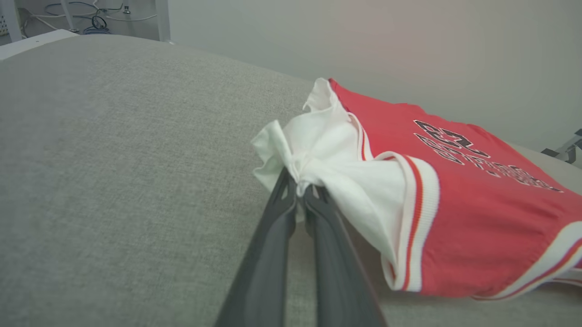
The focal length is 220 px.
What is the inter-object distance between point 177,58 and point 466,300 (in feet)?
1.239

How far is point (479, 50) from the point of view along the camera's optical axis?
483 millimetres

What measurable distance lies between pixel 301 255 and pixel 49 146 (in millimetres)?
193

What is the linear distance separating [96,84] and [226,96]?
123 millimetres

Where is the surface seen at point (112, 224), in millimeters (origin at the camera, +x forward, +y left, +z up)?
(127, 104, -40)

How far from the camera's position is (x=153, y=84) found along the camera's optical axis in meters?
0.226

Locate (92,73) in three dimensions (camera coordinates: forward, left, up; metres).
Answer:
(0.219, 0.202, 0.085)

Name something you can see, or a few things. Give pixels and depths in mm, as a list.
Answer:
- pinched cloth (298, 175): 90 mm

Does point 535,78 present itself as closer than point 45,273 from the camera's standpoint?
No

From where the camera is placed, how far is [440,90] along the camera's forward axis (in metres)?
0.557

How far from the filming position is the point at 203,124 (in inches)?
7.90

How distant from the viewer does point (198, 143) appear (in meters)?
0.184

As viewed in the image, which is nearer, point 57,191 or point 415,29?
point 57,191

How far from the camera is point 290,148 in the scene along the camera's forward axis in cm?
9.6

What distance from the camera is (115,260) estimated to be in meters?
0.116

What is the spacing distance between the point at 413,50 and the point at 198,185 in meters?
0.553

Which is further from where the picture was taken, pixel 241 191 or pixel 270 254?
pixel 241 191

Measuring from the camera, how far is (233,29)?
51.2cm
